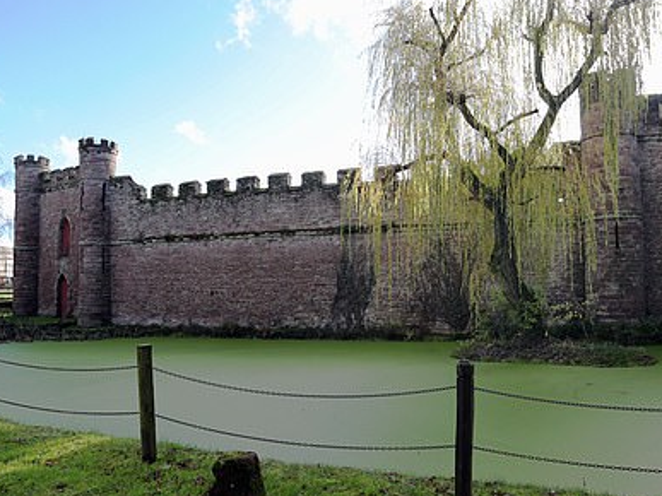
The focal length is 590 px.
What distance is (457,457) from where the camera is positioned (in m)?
3.15

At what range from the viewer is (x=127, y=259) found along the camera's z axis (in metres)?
17.3

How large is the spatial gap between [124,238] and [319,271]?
6420mm

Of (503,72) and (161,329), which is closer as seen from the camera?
(503,72)

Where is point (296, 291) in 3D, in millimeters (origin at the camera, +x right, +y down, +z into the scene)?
(-780, 1057, 14423)

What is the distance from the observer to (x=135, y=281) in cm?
1710

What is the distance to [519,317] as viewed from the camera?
29.2 feet

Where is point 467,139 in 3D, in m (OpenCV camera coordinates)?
(2.03, -1.61, 8.47)

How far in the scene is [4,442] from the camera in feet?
16.2

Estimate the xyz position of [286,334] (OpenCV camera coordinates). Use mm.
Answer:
(-1009, 2057, 14194)

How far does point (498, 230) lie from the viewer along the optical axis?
8731mm

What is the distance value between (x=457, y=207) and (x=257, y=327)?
755cm

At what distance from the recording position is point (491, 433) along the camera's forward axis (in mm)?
4730

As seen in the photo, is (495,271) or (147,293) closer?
(495,271)

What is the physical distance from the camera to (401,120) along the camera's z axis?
28.3ft

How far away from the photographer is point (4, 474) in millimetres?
4185

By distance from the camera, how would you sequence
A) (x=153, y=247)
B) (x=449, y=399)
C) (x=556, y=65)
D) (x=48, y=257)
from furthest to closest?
(x=48, y=257) > (x=153, y=247) > (x=556, y=65) > (x=449, y=399)

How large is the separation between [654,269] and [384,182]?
19.1 ft

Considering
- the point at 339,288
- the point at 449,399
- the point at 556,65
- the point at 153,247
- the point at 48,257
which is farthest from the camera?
the point at 48,257

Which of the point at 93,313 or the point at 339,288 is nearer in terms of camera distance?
the point at 339,288

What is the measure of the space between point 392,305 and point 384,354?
114 inches

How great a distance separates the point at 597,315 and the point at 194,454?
814cm

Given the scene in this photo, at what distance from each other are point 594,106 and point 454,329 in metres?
5.47
